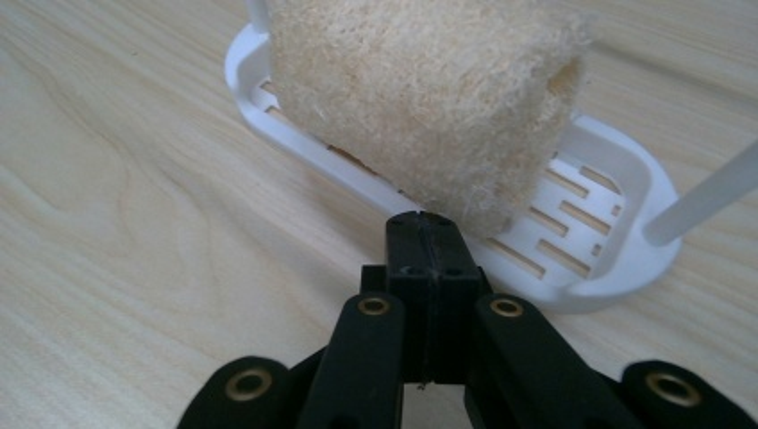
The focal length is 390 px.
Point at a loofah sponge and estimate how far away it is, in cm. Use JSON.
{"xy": [429, 84], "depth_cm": 8.7}
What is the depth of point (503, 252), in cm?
12.4
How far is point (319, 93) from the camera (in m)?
0.10
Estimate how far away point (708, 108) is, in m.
0.15
